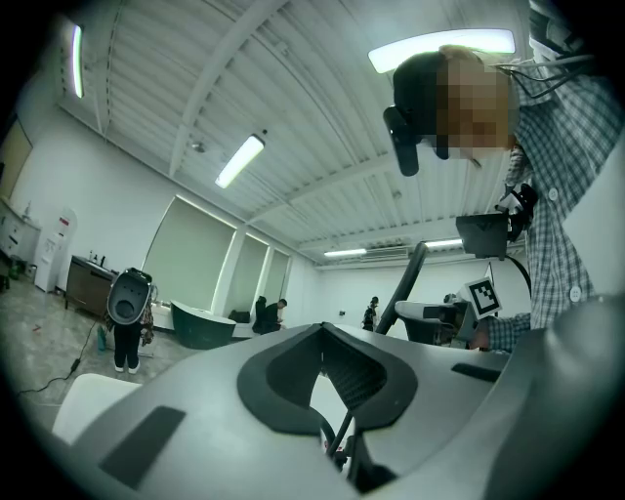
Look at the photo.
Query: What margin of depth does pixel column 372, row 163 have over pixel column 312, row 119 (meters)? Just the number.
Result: 0.35
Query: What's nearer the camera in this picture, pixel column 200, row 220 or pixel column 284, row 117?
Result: pixel column 284, row 117
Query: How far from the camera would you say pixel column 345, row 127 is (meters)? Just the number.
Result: 1.42
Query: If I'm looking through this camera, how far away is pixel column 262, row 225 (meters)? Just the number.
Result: 3.76
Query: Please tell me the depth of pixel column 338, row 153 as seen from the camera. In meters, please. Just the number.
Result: 1.78
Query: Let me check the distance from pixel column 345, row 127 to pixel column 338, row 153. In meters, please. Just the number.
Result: 0.39
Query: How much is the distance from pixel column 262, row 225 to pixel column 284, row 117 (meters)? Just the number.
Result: 2.78
